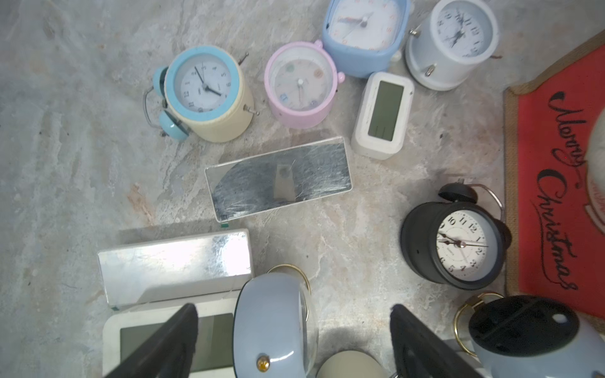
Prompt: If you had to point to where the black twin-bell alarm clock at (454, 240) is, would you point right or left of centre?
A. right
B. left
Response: A. right

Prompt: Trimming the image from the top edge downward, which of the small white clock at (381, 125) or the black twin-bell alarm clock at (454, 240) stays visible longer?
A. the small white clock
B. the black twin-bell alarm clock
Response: B. the black twin-bell alarm clock

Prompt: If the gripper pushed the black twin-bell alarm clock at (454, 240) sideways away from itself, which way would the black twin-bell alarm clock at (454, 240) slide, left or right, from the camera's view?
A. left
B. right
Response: B. right

